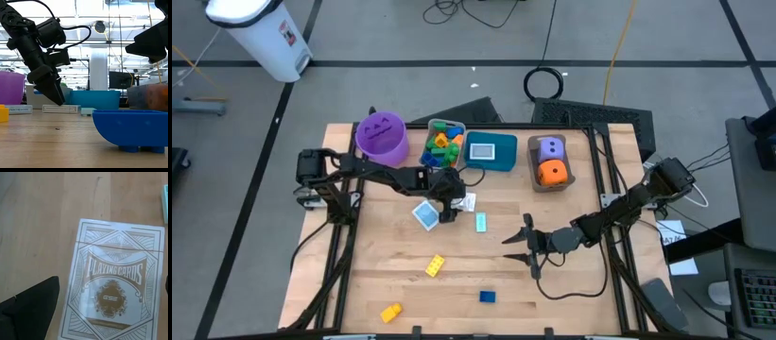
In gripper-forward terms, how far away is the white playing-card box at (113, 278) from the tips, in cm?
around 2.0 centimeters
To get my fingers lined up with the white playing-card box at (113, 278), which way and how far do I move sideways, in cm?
0.3 centimeters right
